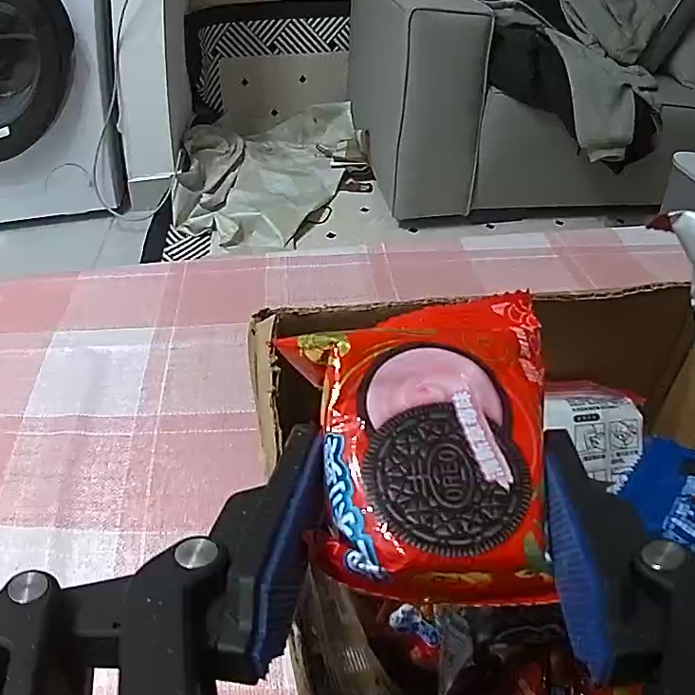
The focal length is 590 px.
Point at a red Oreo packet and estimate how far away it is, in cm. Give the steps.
Position in the image: (448, 447)
Edge pixels: (325, 459), (540, 447)
Span in pixels = √((540 - 325)² + (459 - 447)²) = 215 px
True span ≈ 4.2 cm
Distance from the camera = focal length · true span / span in pixels = 590 · 4.2 / 215 = 11.5 cm
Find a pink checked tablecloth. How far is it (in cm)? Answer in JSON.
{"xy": [68, 380], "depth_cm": 36.7}
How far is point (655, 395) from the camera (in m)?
0.34
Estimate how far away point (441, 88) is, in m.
1.57
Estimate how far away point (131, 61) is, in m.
1.52
